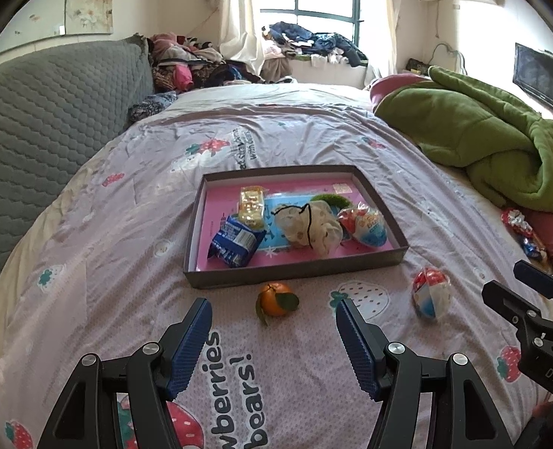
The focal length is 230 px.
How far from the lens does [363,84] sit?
7.917 feet

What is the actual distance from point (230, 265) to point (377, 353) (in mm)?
231

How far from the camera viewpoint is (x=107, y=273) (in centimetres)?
27.3

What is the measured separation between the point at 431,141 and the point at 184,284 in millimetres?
765

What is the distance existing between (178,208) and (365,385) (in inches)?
15.37

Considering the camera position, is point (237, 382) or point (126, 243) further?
point (126, 243)

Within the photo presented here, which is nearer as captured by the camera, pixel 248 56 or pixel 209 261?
pixel 209 261

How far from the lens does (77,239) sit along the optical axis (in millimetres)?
317

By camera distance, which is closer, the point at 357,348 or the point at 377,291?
the point at 357,348

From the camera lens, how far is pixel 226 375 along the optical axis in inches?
7.49

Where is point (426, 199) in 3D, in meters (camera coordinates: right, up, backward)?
(0.307, 0.057, -0.402)

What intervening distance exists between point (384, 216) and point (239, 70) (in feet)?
6.812

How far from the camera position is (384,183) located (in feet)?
1.462

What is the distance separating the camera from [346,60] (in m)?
2.162

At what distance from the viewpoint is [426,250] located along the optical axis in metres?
0.304

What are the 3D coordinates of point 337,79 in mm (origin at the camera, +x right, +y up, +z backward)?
(738, 1784, -2360)

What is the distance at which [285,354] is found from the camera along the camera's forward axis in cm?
20.5

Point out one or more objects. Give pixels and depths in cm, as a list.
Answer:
- bed (92, 209): 38.5 cm
- orange (275, 303): 23.1 cm
